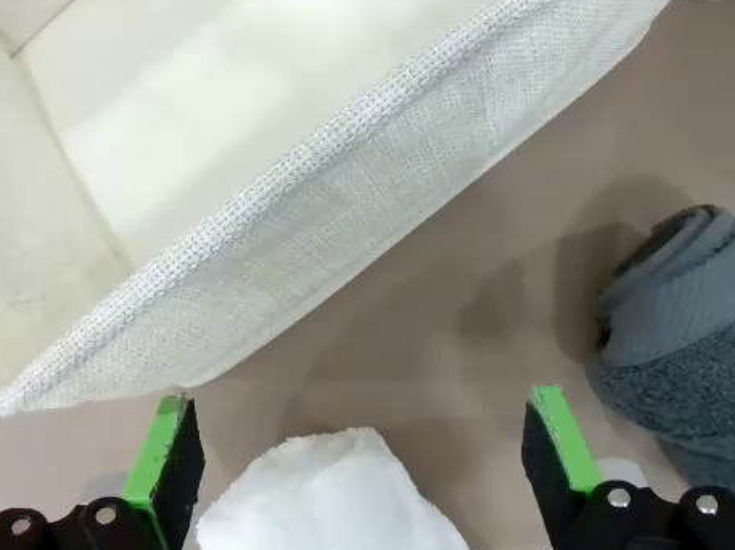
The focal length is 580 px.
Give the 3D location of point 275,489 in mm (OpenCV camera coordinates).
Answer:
(-29, 70, 180)

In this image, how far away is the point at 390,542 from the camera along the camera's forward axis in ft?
0.57

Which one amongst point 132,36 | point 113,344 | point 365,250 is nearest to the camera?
point 113,344

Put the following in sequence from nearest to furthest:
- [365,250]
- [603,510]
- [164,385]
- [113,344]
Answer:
[603,510]
[113,344]
[164,385]
[365,250]

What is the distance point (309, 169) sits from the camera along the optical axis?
111mm

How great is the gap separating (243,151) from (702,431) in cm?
21.4

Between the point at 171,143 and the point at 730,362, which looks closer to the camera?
the point at 730,362

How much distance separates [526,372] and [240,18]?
0.675ft

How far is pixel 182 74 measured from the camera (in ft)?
0.83

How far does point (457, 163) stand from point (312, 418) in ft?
0.41

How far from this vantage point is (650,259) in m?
0.19

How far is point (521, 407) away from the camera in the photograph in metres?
0.23

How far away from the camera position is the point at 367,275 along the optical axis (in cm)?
24.4

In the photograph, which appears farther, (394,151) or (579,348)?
(579,348)

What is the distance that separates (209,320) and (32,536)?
3.23 inches

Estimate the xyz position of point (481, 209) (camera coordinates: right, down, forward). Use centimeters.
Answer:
(4.8, -2.7, 24.0)

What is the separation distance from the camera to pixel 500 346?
0.775 feet

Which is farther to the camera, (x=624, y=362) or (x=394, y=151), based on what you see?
(x=624, y=362)

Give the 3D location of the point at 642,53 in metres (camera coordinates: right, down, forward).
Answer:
(0.128, -0.100, 0.235)

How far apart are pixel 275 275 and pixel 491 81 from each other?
3.03 inches

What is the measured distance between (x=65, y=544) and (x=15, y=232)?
0.14 metres

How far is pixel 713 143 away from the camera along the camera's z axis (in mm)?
230

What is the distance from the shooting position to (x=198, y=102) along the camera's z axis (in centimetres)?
25.2
